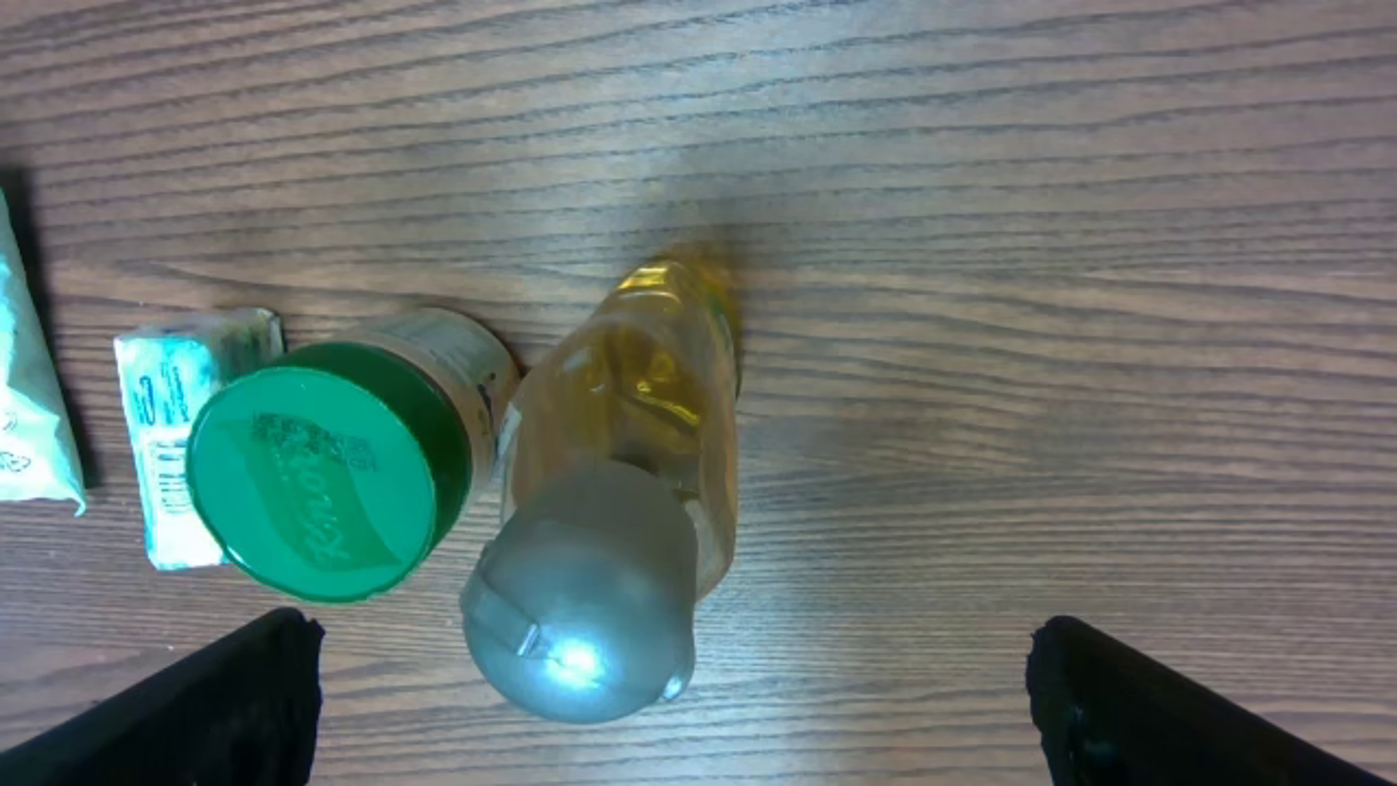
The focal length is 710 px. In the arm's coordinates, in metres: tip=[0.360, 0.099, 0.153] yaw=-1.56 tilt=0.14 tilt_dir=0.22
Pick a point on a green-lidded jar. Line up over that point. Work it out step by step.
Green-lidded jar: at (345, 439)
Where the gripper would land: (690, 649)
Offset right in the image ≈ -0.088 m
Offset up in the image ≈ -0.001 m
Image right, in the arm's axes = (cos(yaw), sin(yaw)) = (cos(-1.56), sin(-1.56)) = (0.011, -1.000)
Image up, in the arm's axes = (-sin(yaw), cos(yaw)) = (1.000, 0.011)
Move = offset right · image right + offset up · image up = -0.088 · (0.011, -1.000) + (-0.001) · (1.000, 0.011) = (-0.002, 0.088) m
Target = tip + move = (0.360, 0.099) + (-0.002, 0.088) = (0.358, 0.187) m
Distance to move = √((-0.002)² + 0.088²) = 0.088 m
Lined up before moving (within 0.02 m)? 0.088 ≥ 0.02, so no
